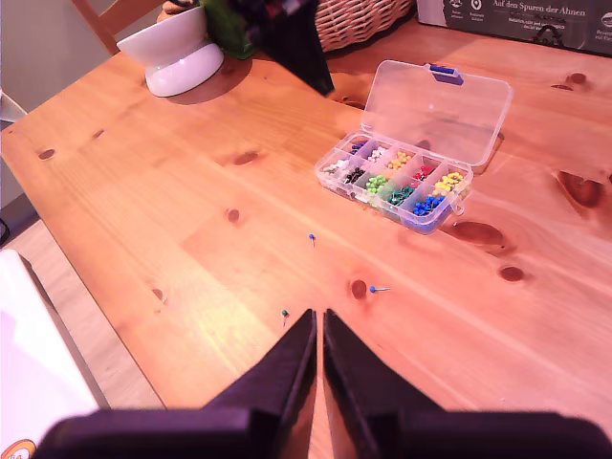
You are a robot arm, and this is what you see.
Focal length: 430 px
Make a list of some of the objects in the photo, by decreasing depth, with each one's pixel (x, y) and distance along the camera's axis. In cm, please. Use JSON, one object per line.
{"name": "white ceramic bowl", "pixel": [175, 53], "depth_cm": 59.0}
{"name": "wicker basket", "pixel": [339, 23], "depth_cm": 51.0}
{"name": "clear plastic compartment box", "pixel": [415, 152], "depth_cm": 37.4}

